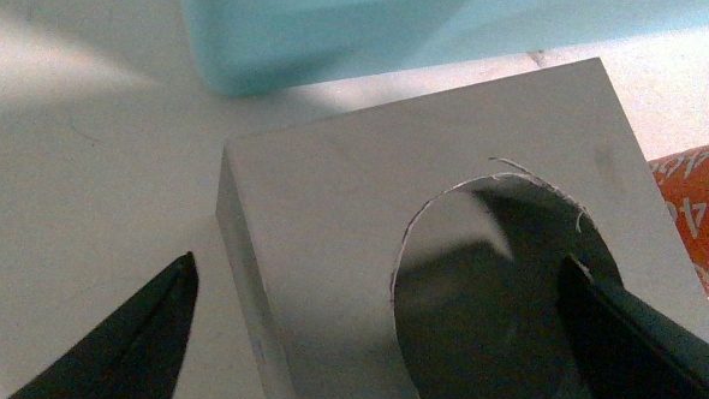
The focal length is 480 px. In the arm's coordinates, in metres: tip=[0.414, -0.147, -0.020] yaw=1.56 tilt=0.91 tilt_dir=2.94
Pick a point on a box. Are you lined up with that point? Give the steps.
Box: pixel (339, 207)
Where the gripper would land if it went straight down: (366, 260)
Gap right in the image ≈ -0.012 m
Gap up in the image ≈ 0.006 m
Image right, in the arm's axes = (cos(yaw), sin(yaw)) = (cos(1.56), sin(1.56)) = (0.011, 1.000)
Image up, in the arm's axes = (-sin(yaw), cos(yaw)) = (-1.000, 0.011)
Move = gap right · image right + gap up · image up = -0.012 · (0.011, 1.000) + 0.006 · (-1.000, 0.011) = (-0.006, -0.012) m
Goal = tip + move = (0.414, -0.147) + (-0.006, -0.012) = (0.408, -0.159) m
Length of the move = √((-0.006)² + (-0.012)²) = 0.013 m
Lined up (within 0.02 m)? 0.013 < 0.02, so yes
